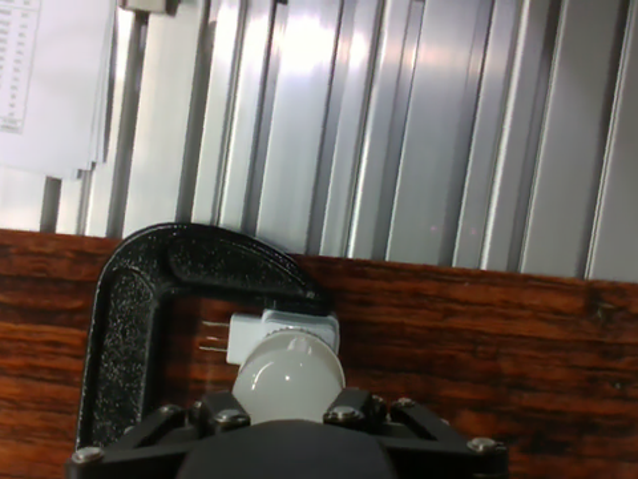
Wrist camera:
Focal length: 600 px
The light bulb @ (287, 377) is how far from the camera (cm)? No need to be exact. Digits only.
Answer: 23
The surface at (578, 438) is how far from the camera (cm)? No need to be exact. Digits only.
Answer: 37
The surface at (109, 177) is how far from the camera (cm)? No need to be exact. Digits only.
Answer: 36
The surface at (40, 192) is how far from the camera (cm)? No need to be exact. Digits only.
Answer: 36
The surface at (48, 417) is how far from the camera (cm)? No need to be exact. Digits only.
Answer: 36
